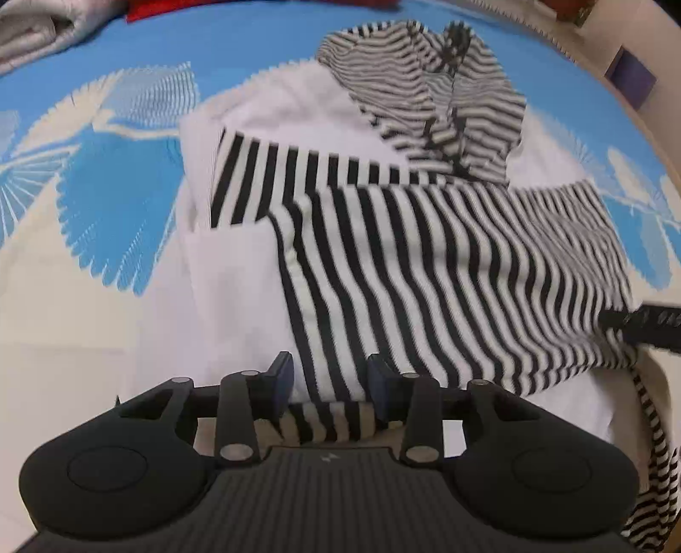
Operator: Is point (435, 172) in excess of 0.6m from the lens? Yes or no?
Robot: no
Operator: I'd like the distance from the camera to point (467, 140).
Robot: ~0.275m
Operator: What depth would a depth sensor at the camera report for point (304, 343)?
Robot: ~0.175m
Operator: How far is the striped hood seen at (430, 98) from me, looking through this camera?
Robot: ~0.297m
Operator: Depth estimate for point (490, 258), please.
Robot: ~0.213m
